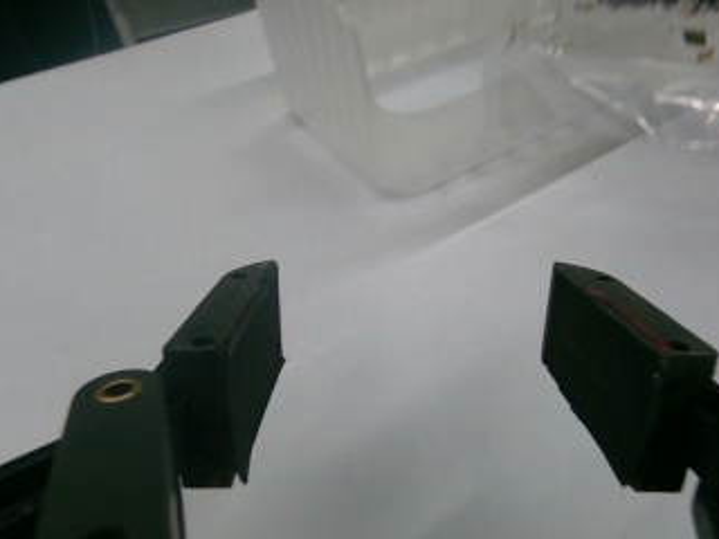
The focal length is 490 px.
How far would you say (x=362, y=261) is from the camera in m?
0.22

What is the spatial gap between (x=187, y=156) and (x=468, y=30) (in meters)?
0.22

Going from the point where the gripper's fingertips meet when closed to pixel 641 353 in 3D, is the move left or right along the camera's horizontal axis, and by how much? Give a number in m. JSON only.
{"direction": "right", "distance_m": 0.030}

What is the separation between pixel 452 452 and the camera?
0.519 ft

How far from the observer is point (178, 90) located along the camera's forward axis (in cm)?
34.0

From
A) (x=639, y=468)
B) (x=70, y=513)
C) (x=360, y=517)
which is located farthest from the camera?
(x=360, y=517)

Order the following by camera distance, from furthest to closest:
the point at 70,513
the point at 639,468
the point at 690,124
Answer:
the point at 690,124
the point at 639,468
the point at 70,513

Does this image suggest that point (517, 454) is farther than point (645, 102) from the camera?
No

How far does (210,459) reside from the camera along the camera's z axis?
7.3 cm

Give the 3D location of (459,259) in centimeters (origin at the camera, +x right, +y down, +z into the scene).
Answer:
(4.5, -0.4, 21.7)

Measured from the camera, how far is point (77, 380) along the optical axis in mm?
185

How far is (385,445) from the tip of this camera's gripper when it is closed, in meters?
0.07

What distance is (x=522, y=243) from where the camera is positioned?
0.22 m

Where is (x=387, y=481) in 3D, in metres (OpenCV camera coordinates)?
(0.009, 0.067, 0.153)

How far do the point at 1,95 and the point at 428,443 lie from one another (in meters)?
0.38

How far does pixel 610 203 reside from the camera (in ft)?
0.78

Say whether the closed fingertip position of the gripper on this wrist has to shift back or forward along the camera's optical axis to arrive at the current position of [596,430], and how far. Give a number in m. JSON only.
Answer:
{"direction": "back", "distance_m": 0.029}

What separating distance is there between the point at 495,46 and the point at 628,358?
1.110 ft

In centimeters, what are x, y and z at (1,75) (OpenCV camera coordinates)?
(-102.0, -55.3, 138.1)

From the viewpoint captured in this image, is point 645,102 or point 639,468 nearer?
point 639,468

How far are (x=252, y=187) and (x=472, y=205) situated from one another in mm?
115

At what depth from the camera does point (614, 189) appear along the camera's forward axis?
0.802ft

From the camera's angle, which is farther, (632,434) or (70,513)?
(632,434)

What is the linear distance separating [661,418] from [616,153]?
23.4 cm

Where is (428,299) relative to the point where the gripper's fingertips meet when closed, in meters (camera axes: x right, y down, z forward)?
(0.017, 0.006, 0.089)

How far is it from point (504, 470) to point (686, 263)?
0.423 ft

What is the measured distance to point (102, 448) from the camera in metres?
0.06
